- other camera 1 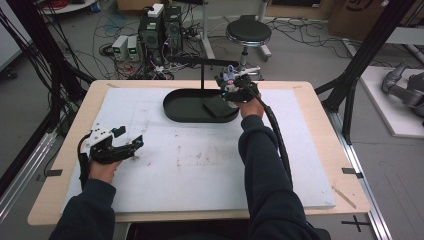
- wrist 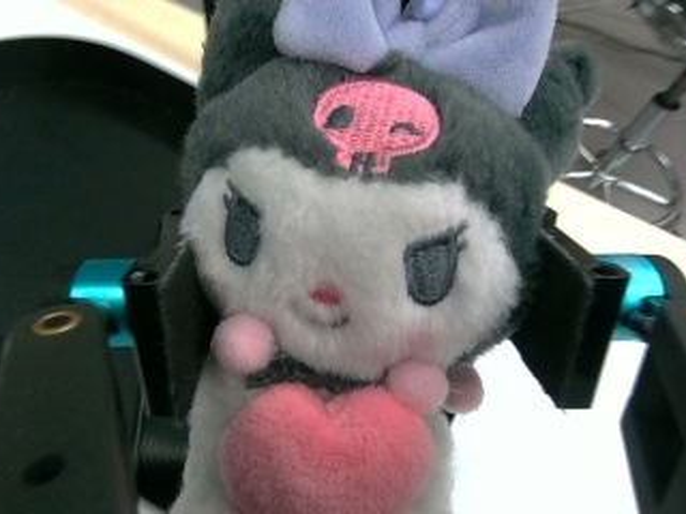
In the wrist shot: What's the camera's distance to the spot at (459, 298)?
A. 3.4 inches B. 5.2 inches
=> A
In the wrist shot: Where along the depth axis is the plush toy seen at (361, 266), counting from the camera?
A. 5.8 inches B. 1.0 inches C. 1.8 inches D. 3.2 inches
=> D
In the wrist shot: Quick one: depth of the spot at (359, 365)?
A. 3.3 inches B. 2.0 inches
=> A
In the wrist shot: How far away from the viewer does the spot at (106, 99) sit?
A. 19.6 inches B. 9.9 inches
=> B
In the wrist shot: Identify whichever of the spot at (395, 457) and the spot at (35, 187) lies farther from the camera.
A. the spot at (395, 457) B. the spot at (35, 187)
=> B
